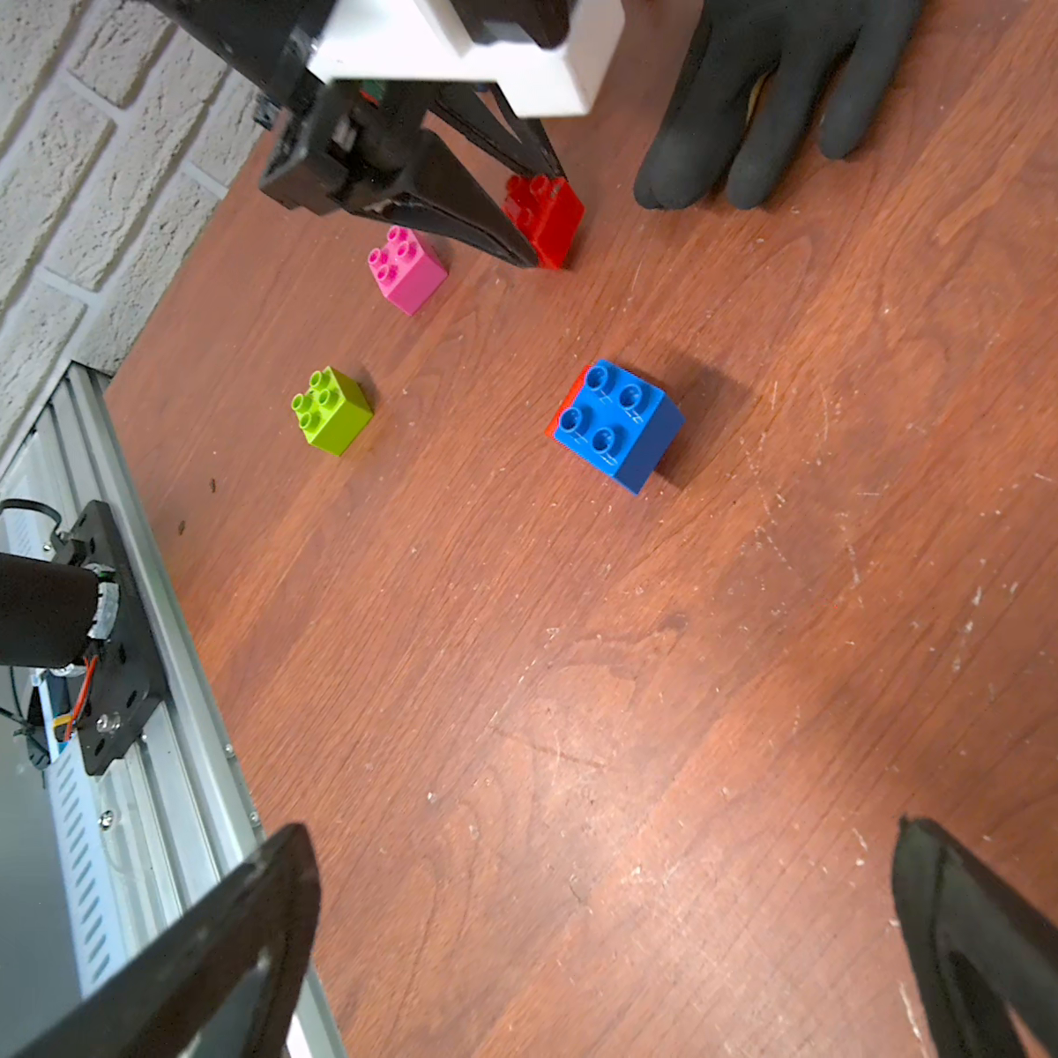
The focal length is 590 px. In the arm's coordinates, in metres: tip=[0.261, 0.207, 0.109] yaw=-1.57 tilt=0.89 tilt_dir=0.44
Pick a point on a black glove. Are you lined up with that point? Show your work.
Black glove: pixel (795, 38)
Spot straight below the gripper: (768, 798)
Error right in the picture ≈ 0.034 m
Error up in the picture ≈ 0.253 m
Picture right, in the arm's axes = (cos(yaw), sin(yaw)) = (cos(-1.57), sin(-1.57)) = (0.001, -1.000)
Picture up, in the arm's axes = (-sin(yaw), cos(yaw)) = (1.000, 0.001)
Move = error right · picture right + error up · picture up = 0.034 · (0.001, -1.000) + 0.253 · (1.000, 0.001) = (0.253, -0.034) m
Target = tip + move = (0.261, 0.207) + (0.253, -0.034) = (0.514, 0.173) m
Length of the move = √(0.253² + (-0.034)²) = 0.255 m
Lined up (within 0.02 m)? 0.255 ≥ 0.02, so no
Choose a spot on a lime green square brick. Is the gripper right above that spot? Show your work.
Lime green square brick: pixel (331, 409)
Spot straight below the gripper: (768, 798)
Error right in the picture ≈ -0.211 m
Error up in the picture ≈ 0.165 m
Picture right, in the arm's axes = (cos(yaw), sin(yaw)) = (cos(-1.57), sin(-1.57)) = (0.001, -1.000)
Picture up, in the arm's axes = (-sin(yaw), cos(yaw)) = (1.000, 0.001)
Move = error right · picture right + error up · picture up = -0.211 · (0.001, -1.000) + 0.165 · (1.000, 0.001) = (0.165, 0.211) m
Target = tip + move = (0.261, 0.207) + (0.165, 0.211) = (0.426, 0.418) m
Length of the move = √(0.165² + 0.211²) = 0.268 m
Lined up (within 0.02 m)? 0.268 ≥ 0.02, so no
